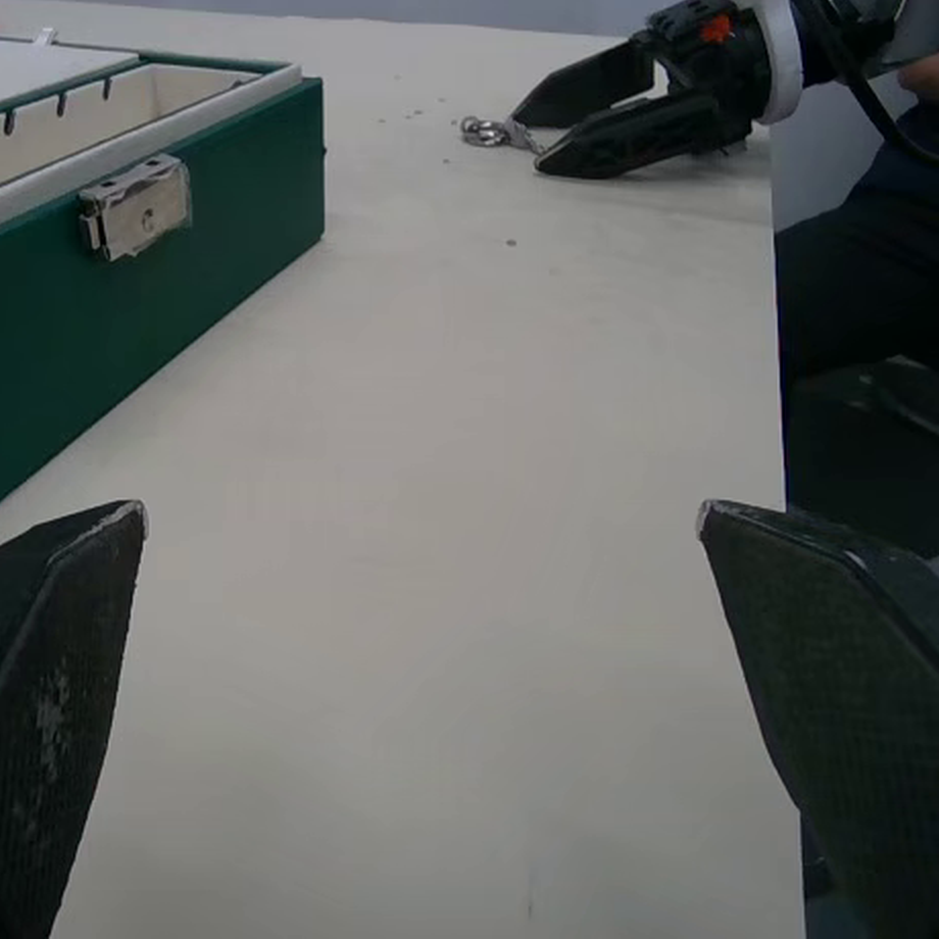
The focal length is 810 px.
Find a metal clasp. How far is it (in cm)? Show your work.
Location: (137, 205)
Edges: (121, 174), (152, 241)
Size in pixels = sqrt((152 - 121)^2 + (241 - 174)^2) = 74 px
Physical size ≈ 1.8 cm
Depth = focal length * physical size / size in pixels = 810 * 1.8 / 74 = 19.7 cm
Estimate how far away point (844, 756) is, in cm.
7.2
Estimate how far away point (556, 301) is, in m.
0.26
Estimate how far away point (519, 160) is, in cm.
37.9
